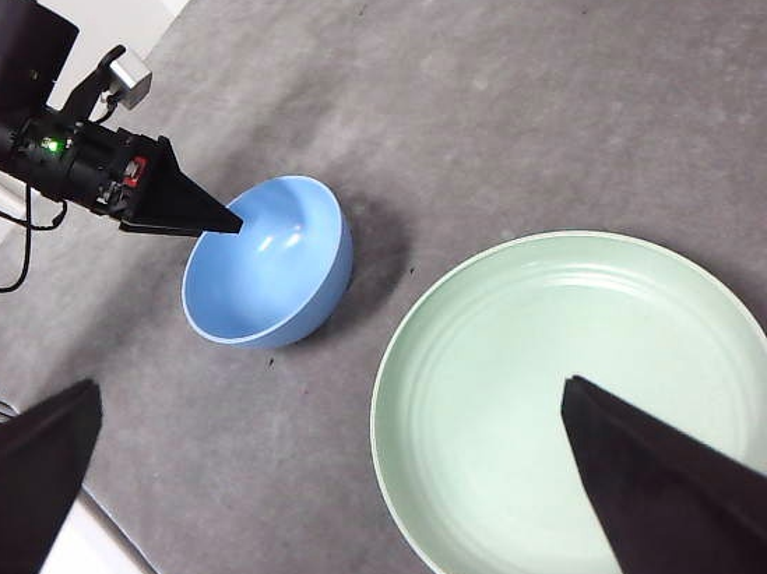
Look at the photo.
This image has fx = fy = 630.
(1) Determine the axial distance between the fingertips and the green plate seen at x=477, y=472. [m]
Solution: 0.167 m
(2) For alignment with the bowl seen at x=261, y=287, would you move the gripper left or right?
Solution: left
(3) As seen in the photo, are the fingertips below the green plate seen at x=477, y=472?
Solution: no
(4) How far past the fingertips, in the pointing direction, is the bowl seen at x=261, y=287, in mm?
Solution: 337 mm
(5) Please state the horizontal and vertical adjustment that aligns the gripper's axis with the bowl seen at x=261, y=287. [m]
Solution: 0.053 m left; 0.132 m down
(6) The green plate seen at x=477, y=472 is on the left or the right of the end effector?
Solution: right
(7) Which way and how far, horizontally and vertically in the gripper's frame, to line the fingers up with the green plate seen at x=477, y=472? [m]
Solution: 0.077 m right; 0.163 m down
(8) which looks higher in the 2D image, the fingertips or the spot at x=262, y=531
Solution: the fingertips
